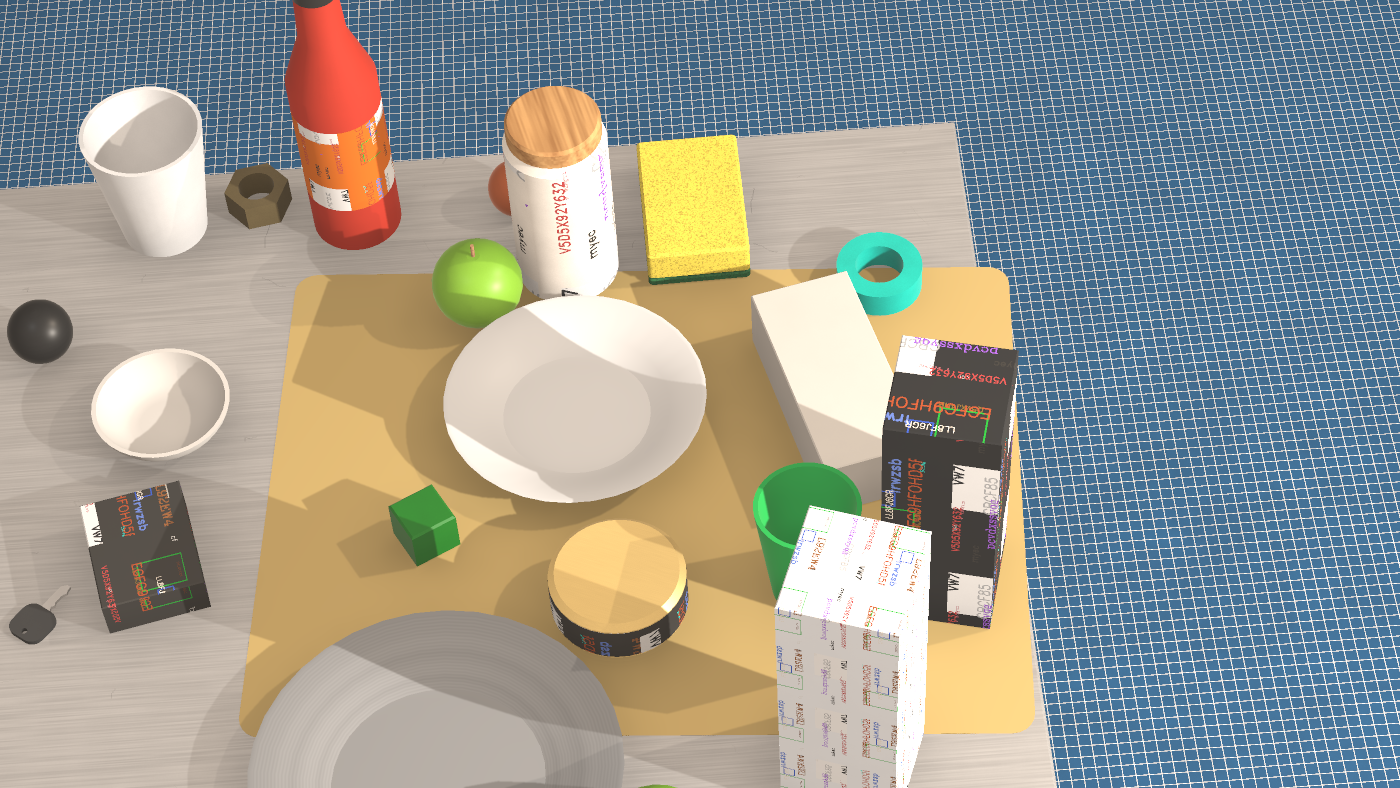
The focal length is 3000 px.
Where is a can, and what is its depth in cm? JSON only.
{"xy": [618, 587], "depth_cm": 181.7}
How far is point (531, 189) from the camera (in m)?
1.913
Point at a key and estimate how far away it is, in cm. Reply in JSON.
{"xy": [37, 619], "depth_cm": 185.8}
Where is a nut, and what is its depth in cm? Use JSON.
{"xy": [253, 185], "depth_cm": 207.0}
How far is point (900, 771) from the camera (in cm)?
171.2
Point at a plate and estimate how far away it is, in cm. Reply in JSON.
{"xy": [574, 399], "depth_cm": 194.8}
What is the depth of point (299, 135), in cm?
196.9
